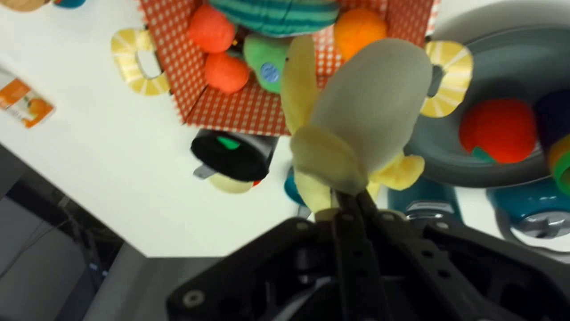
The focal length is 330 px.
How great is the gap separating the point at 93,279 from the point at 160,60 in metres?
3.415

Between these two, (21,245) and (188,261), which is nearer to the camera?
(188,261)

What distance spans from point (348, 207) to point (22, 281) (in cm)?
314.5

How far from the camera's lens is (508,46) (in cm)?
35.0

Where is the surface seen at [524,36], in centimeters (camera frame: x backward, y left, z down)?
(-33.8, -24.6, -12.9)

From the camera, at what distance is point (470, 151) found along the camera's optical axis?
1.316 ft

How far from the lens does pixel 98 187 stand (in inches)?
30.05

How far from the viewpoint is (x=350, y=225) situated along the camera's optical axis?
121 millimetres

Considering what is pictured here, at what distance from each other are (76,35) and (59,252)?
2.914 meters

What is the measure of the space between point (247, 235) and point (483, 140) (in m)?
0.576

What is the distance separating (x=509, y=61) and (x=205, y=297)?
41.1cm

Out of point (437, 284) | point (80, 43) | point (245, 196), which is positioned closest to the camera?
point (437, 284)

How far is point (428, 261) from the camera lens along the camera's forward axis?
9.4cm

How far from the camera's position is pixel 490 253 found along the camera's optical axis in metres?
0.103

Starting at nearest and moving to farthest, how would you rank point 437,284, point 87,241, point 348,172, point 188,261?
point 437,284 → point 348,172 → point 188,261 → point 87,241

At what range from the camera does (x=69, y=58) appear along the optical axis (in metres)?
0.491

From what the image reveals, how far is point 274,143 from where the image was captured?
0.458 meters

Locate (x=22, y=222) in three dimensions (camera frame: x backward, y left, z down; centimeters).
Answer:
(-242.6, 195.4, 45.6)

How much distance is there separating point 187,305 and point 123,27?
456 millimetres

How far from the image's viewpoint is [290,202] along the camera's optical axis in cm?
66.0

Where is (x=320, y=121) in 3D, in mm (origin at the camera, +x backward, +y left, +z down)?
(-163, -17, -20)

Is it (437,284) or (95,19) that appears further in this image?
(95,19)

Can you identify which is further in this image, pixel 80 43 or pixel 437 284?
pixel 80 43
